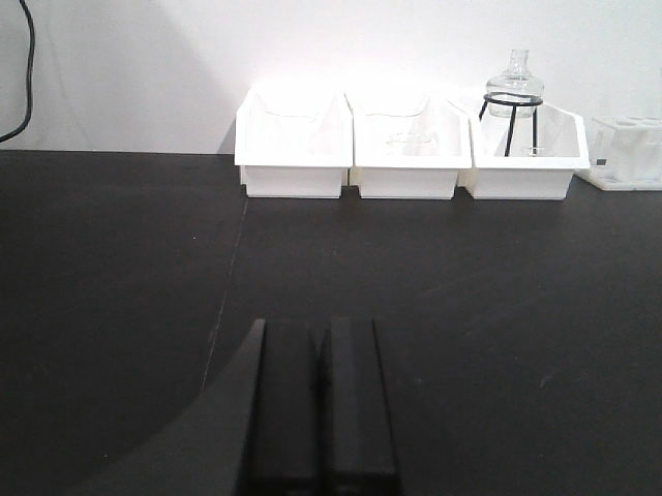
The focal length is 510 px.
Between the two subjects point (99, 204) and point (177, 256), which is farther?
point (99, 204)

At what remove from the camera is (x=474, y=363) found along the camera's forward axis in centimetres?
39.0

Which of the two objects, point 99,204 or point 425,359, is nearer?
point 425,359

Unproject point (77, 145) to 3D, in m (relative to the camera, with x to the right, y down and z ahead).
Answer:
(-0.402, -0.134, 0.859)

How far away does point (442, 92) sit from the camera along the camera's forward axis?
2.801 ft

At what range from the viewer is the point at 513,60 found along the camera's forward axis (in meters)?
0.708

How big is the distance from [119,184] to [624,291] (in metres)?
0.628

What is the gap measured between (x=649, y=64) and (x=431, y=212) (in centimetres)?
50.5

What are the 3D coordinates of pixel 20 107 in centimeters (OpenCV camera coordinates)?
(-47.7, -18.8, 82.6)

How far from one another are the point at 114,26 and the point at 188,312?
1.799ft

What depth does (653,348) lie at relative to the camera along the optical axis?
1.355ft

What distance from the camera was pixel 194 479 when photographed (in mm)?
64

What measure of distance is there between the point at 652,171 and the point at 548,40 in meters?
0.256

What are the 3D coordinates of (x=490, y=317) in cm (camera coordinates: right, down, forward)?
(15.0, 8.1, 44.8)

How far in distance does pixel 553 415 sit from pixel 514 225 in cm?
32.5

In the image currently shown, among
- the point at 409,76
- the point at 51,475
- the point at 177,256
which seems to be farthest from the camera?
the point at 409,76

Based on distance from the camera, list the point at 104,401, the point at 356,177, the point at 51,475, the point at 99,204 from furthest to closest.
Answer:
the point at 356,177 → the point at 99,204 → the point at 104,401 → the point at 51,475

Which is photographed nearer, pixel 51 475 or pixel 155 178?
pixel 51 475

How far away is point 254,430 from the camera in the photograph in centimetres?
8.0

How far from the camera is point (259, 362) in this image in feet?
0.321

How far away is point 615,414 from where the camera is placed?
1.133ft

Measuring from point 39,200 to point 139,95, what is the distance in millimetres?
254

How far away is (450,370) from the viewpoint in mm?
382
